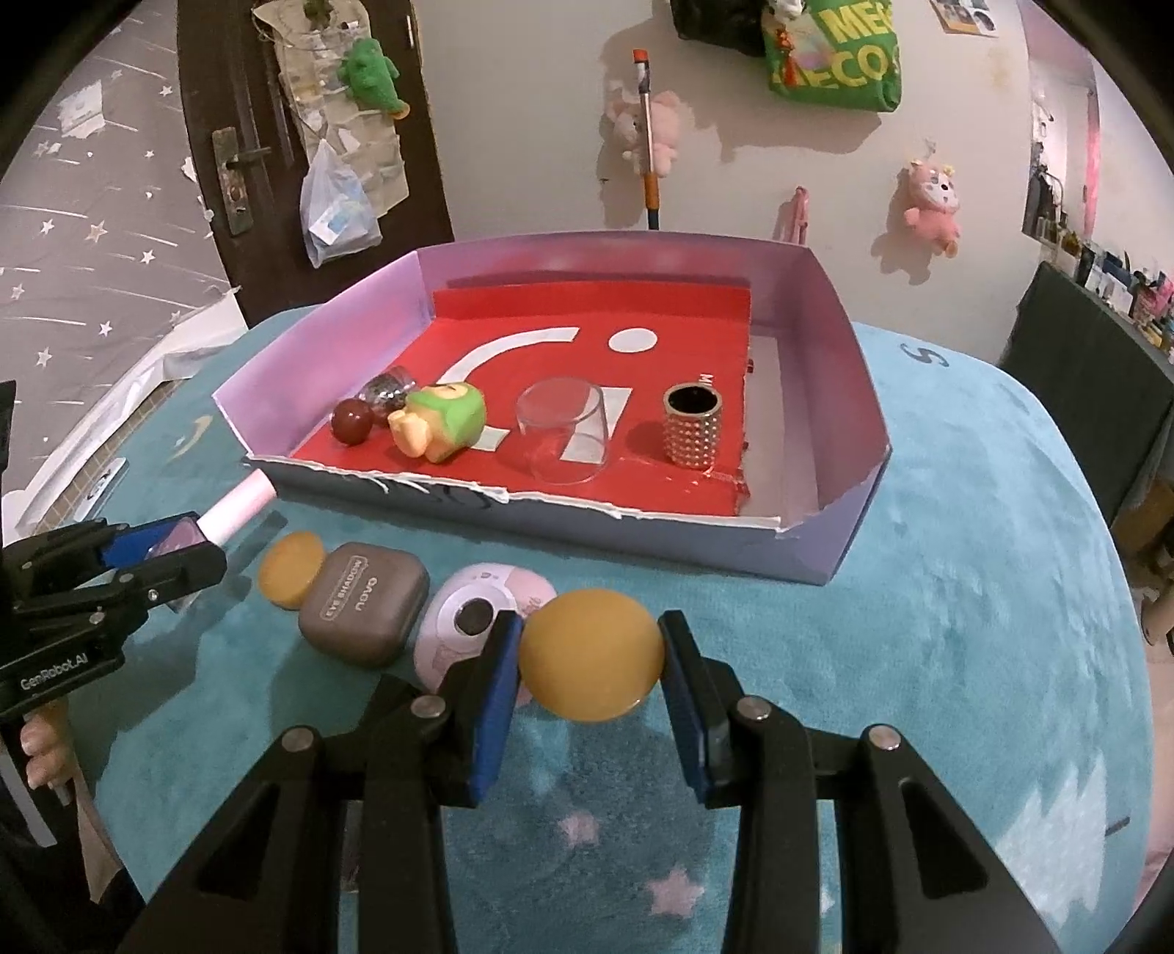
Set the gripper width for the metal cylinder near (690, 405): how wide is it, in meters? approx. 0.023 meters
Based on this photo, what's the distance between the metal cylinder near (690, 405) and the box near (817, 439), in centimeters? approx. 6.7 centimeters
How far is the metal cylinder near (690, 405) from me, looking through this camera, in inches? approx. 7.5 inches
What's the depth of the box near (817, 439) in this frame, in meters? approx. 0.196 meters
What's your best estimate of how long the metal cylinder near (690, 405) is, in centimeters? approx. 3.8 centimeters
